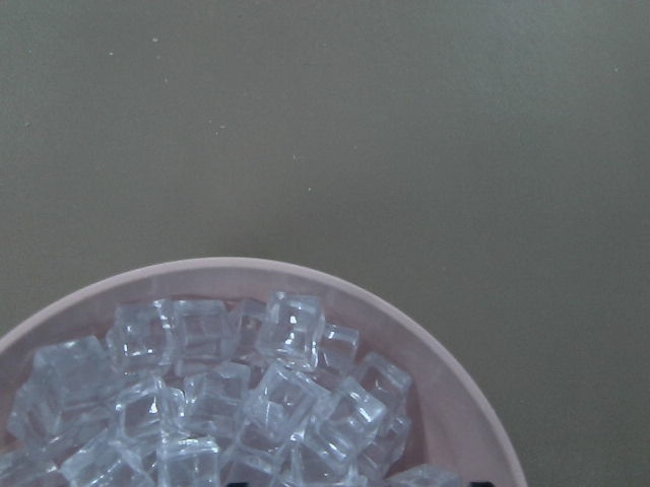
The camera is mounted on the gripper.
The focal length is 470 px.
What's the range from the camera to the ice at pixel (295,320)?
184 mm.
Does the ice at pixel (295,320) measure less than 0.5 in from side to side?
Nope
